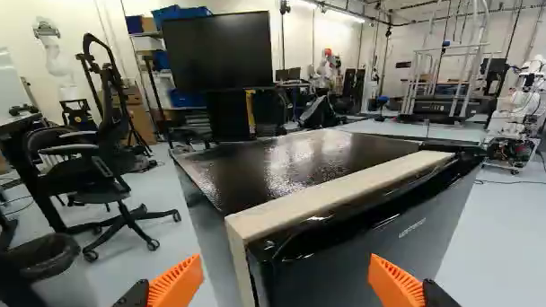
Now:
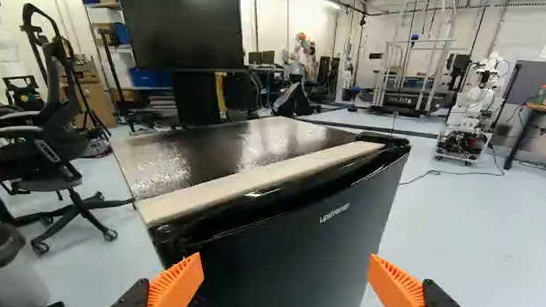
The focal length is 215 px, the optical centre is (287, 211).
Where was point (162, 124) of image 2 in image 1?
[196, 140]
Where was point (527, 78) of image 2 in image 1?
out of view
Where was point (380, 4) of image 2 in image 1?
[406, 15]
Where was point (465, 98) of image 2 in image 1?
[507, 103]
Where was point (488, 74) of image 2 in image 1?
[532, 77]
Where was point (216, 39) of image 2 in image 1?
[248, 60]
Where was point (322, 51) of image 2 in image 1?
[347, 64]
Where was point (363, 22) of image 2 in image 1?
[388, 33]
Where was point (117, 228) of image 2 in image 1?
[158, 238]
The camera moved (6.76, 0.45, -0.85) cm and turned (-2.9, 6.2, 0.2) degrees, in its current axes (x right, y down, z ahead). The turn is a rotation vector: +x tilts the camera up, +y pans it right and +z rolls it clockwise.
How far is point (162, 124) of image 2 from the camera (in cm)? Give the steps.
Same point in image 1: (196, 140)
Lens distortion: small
Corrected for the turn = (196, 140) rotated by (2.9, -6.2, -0.2) degrees = (165, 124)
Shift in x = 165 - 162 = 3 px, too small to triangulate
Depth: about 406.2 cm
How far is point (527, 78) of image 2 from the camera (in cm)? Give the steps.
Same point in image 1: out of view, so can't triangulate
Depth: about 243.8 cm
